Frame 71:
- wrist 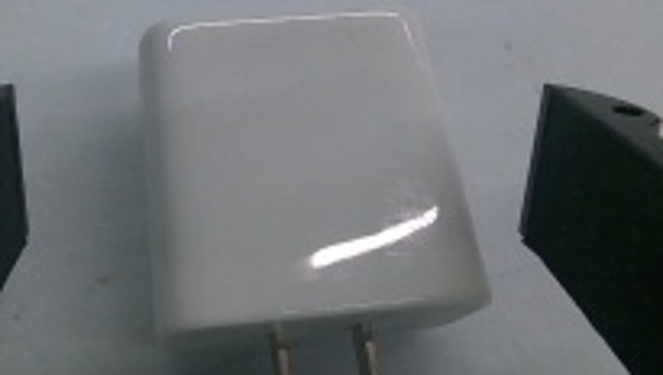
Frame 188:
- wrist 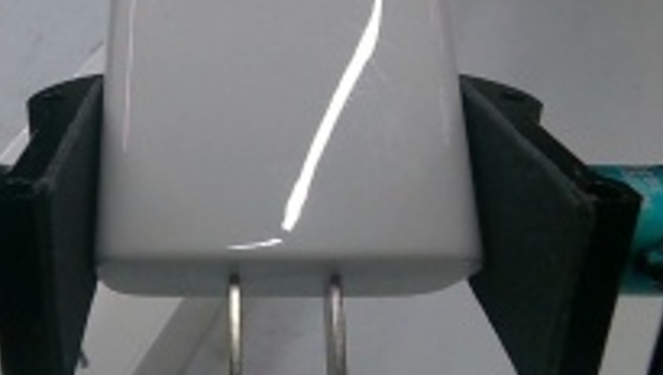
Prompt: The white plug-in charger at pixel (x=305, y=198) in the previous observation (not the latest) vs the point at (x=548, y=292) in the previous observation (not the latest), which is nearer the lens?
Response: the white plug-in charger at pixel (x=305, y=198) in the previous observation (not the latest)

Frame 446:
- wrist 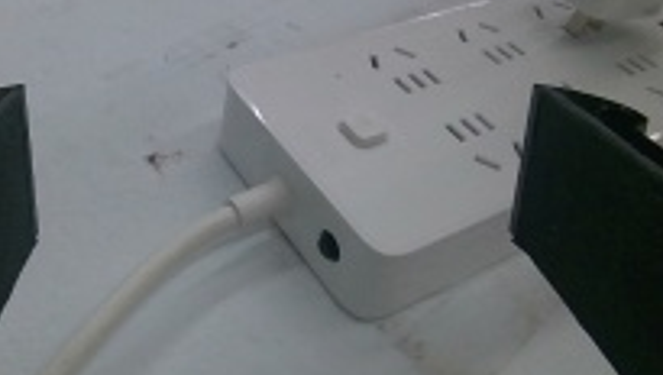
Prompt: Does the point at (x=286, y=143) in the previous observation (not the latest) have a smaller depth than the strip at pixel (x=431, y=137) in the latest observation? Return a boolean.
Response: true

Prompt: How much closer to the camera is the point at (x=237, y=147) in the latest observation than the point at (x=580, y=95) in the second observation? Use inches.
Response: 2.0 inches

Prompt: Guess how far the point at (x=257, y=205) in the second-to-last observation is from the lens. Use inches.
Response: 3.4 inches

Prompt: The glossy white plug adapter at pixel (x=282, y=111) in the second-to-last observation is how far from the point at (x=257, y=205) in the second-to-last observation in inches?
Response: 0.5 inches

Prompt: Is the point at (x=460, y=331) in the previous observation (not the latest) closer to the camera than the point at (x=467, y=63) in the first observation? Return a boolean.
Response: false

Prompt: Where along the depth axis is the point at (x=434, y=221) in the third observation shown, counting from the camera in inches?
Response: 7.8 inches

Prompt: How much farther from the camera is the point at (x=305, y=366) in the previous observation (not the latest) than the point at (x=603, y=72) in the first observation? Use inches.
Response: 2.6 inches

